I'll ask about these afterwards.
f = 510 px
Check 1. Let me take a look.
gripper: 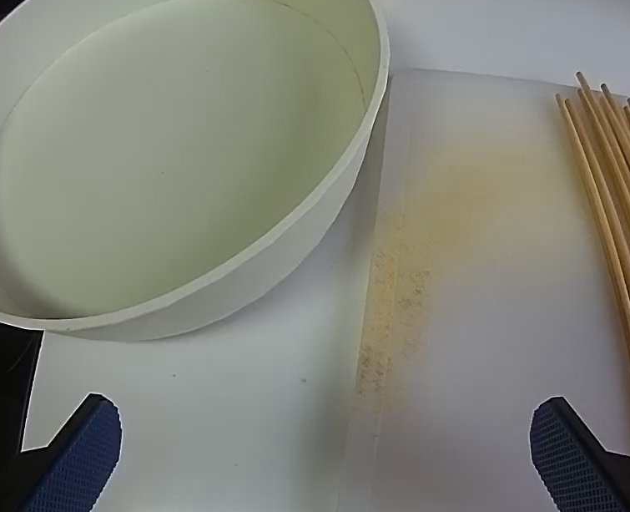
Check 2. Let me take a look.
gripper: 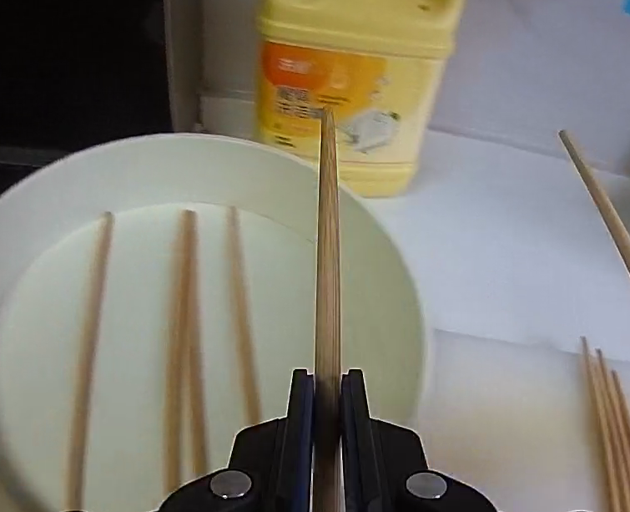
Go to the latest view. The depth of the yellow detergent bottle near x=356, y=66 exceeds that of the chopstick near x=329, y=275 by 18.5 centimetres.
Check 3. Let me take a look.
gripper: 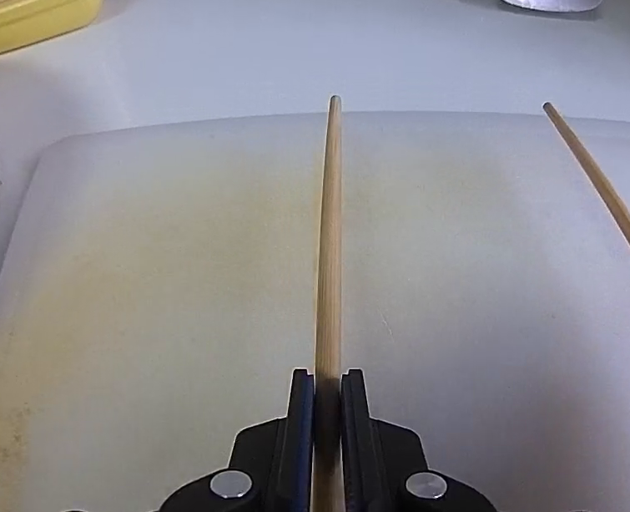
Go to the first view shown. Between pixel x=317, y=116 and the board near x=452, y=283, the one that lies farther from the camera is pixel x=317, y=116.
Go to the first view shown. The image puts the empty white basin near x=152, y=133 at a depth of 29.5 centimetres.
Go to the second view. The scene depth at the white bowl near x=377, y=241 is 31.2 centimetres.
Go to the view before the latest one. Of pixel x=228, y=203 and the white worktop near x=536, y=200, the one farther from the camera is the white worktop near x=536, y=200.
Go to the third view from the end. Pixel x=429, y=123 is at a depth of 29.0 centimetres.
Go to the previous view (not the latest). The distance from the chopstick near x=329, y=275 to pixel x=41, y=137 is 38.8 centimetres.
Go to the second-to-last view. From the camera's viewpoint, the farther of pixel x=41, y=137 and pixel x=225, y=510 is pixel x=41, y=137.
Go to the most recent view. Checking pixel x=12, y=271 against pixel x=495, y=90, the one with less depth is pixel x=12, y=271.
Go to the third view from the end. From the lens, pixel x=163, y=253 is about 25.9 centimetres away.
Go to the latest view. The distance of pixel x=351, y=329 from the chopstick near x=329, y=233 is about 3.6 centimetres.
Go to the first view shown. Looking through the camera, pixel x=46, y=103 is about 32.1 centimetres away.
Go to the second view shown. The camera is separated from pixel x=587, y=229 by 45.3 centimetres.
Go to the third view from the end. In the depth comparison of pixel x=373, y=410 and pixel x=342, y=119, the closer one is pixel x=373, y=410.
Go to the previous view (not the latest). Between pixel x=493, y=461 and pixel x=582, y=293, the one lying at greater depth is pixel x=582, y=293.
